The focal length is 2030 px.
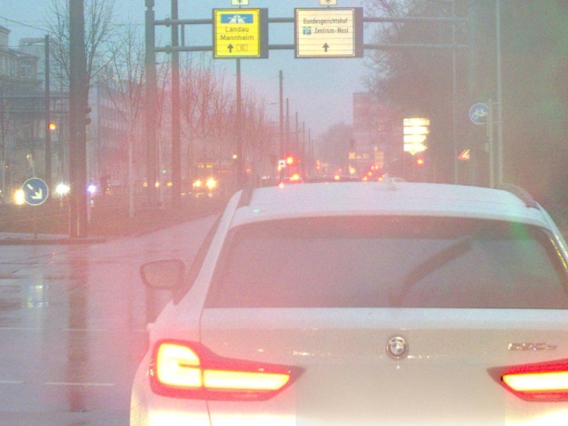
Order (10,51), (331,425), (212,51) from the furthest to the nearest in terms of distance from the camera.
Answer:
(212,51)
(10,51)
(331,425)

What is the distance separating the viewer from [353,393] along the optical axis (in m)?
6.44

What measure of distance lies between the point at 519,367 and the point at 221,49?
63156 millimetres

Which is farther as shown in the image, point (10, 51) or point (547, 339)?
point (10, 51)

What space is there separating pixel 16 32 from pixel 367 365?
43497mm

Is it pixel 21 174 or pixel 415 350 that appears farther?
pixel 21 174

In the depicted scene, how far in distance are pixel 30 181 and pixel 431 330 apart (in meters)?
39.0

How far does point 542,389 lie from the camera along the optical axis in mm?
6376

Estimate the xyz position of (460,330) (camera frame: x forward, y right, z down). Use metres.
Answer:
(6.42, 0.56, 0.37)

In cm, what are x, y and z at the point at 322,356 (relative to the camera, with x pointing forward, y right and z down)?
(642, 12, 45)

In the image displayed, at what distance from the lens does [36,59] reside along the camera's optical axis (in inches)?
1768

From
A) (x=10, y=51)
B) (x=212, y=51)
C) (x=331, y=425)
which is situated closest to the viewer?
(x=331, y=425)

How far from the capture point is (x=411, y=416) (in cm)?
643

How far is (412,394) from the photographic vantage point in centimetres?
646

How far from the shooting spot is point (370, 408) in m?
6.42

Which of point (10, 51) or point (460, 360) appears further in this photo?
point (10, 51)

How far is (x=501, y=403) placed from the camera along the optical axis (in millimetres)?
6448

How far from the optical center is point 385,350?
21.1 ft

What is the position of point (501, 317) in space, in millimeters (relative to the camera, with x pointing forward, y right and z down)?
(6471, 694, 330)

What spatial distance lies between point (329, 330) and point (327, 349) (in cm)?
6

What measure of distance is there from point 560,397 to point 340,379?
707 mm

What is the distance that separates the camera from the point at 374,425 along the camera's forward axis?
252 inches

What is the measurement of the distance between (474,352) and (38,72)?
43.5m
